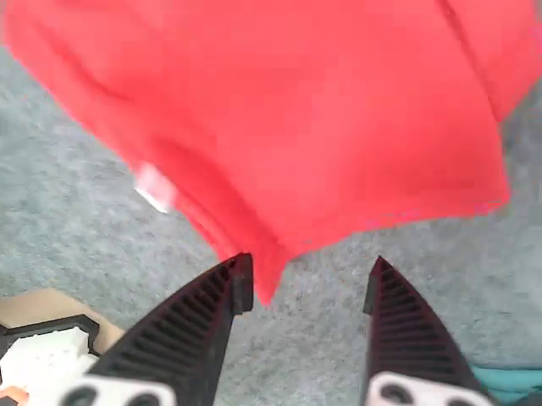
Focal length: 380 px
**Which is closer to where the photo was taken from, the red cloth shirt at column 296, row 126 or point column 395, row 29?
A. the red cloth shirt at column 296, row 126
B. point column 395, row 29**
B.

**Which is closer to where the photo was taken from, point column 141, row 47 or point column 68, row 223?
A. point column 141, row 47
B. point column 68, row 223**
A.

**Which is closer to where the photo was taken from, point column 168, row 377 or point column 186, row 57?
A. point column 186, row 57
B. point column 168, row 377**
B.

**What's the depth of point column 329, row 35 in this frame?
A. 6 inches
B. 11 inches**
A.

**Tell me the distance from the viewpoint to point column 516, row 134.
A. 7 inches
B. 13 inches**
A.

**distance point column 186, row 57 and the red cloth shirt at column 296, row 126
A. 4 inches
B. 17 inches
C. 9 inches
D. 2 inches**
D.

